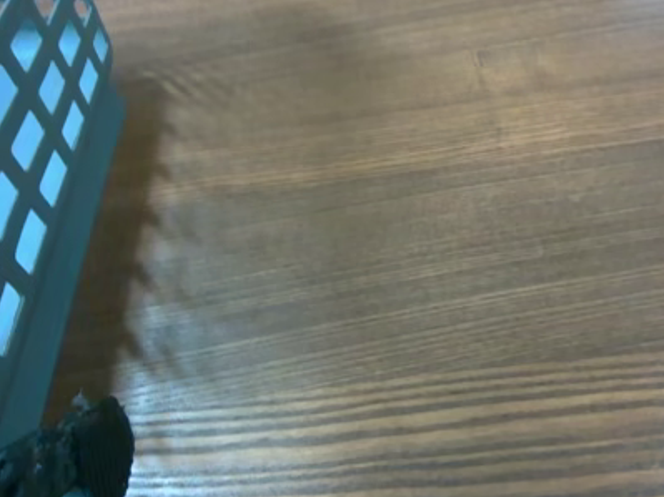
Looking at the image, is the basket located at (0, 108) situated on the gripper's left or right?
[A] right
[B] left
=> B
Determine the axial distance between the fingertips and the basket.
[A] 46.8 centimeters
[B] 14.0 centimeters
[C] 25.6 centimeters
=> B
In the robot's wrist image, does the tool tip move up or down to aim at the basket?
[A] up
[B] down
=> A
